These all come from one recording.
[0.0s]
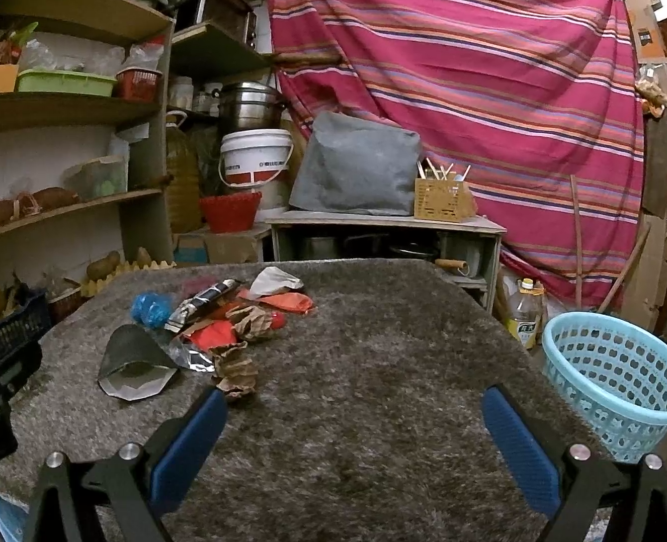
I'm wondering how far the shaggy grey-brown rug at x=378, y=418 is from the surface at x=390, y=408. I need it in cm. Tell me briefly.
I'd say 1.7 centimetres.
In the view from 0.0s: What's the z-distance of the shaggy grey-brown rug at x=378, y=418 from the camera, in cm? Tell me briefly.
Roughly 22.7 centimetres from the viewpoint.
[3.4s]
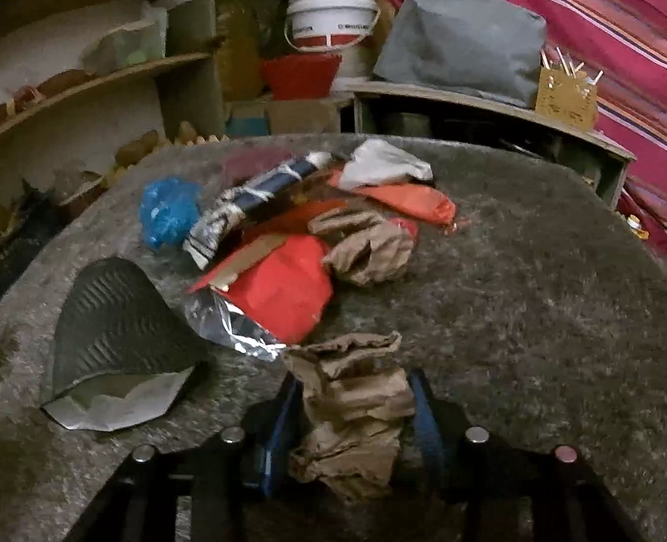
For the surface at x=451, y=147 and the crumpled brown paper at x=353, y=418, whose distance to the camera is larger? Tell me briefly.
The surface at x=451, y=147 lies farther out.
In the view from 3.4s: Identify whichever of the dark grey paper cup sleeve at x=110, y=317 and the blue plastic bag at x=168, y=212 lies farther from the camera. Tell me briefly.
I think the blue plastic bag.
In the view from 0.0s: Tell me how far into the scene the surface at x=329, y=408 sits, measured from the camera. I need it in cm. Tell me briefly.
It's 24.2 centimetres away.
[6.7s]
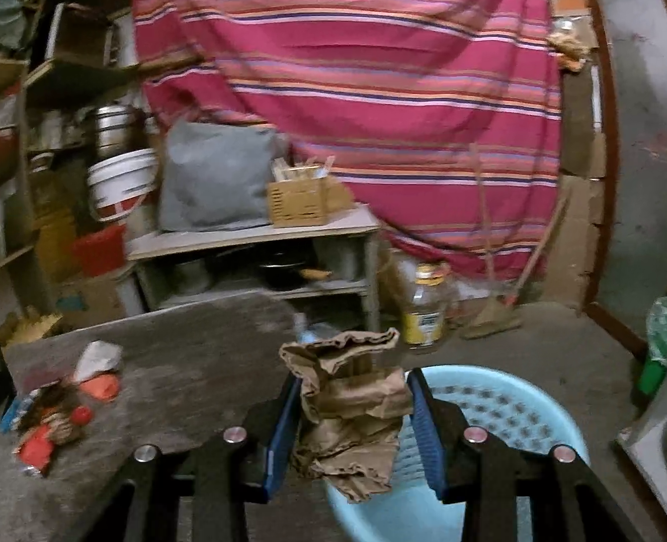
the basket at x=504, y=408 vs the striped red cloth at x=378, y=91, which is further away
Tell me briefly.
The striped red cloth.
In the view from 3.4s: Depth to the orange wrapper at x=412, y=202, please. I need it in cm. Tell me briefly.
It's roughly 24.8 centimetres from the lens.
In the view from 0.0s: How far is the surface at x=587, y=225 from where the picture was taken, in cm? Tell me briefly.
It's 111.3 centimetres away.
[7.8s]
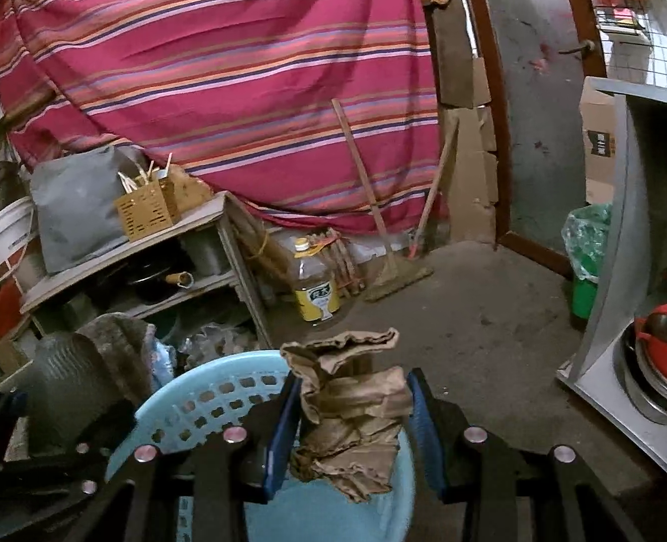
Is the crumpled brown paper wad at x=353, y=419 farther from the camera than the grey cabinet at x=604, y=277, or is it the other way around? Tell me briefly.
The grey cabinet is farther.
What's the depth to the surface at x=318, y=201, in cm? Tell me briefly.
The camera is 124.5 centimetres from the surface at x=318, y=201.
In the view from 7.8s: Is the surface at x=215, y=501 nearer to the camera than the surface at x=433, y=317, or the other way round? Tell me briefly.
The surface at x=215, y=501, by the look of it.
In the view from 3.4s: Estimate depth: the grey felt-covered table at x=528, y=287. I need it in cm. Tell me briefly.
The grey felt-covered table at x=528, y=287 sits about 17.2 centimetres away.
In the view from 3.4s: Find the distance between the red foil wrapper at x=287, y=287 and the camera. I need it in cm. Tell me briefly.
That's 14.9 centimetres.
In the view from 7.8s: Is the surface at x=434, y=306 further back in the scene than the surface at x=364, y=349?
yes
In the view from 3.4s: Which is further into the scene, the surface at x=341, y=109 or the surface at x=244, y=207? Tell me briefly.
The surface at x=341, y=109 sits farther back.
